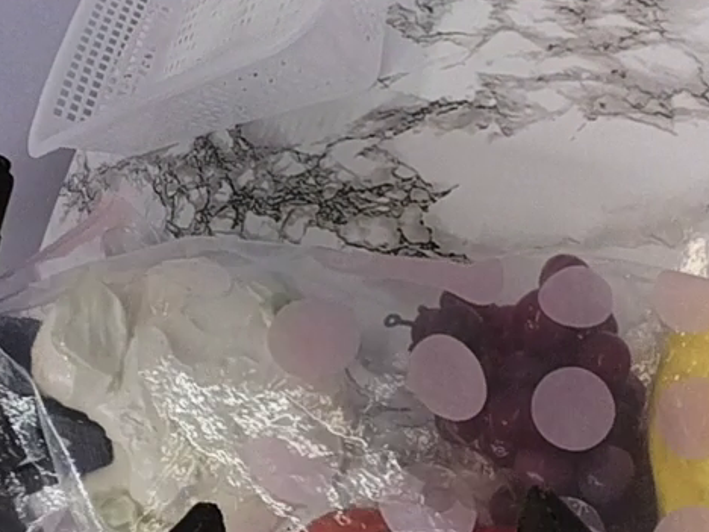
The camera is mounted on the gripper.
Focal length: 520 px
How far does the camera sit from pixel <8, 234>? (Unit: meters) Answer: Its depth is about 0.587 m.
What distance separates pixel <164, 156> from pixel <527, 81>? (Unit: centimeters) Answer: Estimated: 32.4 cm.
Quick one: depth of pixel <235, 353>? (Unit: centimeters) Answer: I'd say 15.3 cm.
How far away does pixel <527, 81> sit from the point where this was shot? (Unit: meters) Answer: Maybe 0.265 m.
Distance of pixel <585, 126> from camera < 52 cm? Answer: yes
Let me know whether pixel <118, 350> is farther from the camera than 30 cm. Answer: no
